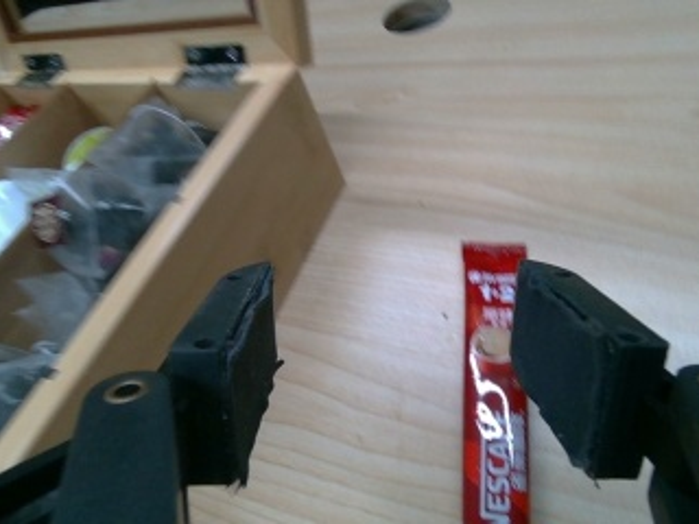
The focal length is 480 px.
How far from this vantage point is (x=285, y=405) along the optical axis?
0.642 ft

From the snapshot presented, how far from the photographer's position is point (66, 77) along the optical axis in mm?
268

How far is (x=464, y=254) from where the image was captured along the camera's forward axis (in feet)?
0.664

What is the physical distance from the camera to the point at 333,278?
0.744ft

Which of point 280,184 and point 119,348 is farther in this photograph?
point 280,184

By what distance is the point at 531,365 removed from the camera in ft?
0.302

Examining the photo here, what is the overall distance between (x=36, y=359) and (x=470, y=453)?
0.479 ft

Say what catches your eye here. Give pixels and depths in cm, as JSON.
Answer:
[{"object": "desk", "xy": [658, 164], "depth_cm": 21.0}, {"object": "red coffee stick", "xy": [490, 415], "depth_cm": 15.7}]

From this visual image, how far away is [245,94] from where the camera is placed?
21.4 cm

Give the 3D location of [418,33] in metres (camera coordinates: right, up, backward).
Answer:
(0.048, 0.159, -0.328)

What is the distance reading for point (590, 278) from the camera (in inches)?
7.44

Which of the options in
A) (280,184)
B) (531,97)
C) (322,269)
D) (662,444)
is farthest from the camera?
(531,97)

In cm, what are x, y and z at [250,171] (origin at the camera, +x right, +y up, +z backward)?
(-4.0, 3.6, -19.0)

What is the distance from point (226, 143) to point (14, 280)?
0.101 meters

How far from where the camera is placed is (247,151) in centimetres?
18.7

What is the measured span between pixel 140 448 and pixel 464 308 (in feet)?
0.490

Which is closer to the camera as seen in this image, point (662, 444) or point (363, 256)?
point (662, 444)

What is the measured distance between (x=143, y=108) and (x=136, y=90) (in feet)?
0.128
